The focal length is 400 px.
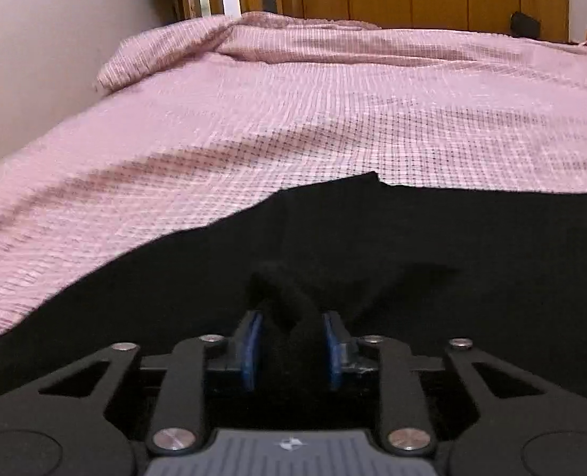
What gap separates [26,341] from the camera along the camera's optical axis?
149mm

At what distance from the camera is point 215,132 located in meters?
0.37

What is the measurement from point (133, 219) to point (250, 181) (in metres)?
0.09

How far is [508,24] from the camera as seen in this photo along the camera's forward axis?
211.2cm

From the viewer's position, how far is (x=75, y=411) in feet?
0.20

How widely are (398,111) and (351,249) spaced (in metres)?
0.24

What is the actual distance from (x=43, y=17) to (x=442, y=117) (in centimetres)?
197.7

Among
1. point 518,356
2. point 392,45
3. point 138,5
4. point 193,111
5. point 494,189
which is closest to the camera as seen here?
point 518,356

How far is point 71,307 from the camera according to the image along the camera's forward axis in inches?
6.59

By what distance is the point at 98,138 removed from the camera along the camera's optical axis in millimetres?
446

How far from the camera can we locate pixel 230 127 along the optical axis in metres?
0.38

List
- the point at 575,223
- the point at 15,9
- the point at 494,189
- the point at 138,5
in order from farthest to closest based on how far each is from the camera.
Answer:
the point at 138,5
the point at 15,9
the point at 494,189
the point at 575,223

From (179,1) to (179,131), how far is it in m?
2.44

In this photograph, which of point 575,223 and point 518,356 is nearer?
point 518,356

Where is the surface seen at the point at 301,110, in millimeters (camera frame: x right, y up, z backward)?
(9, 138, -416)

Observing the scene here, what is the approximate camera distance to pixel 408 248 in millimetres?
207

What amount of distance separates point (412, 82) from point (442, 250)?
17.41 inches

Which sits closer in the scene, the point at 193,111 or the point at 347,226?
the point at 347,226

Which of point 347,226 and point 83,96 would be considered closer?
point 347,226

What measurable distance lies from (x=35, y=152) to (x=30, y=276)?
0.32m

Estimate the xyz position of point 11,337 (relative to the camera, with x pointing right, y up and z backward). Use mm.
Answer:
(-134, -49, -151)

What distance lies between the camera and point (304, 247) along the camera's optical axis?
8.48 inches

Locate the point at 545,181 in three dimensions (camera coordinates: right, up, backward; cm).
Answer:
(20.6, 4.5, -27.6)
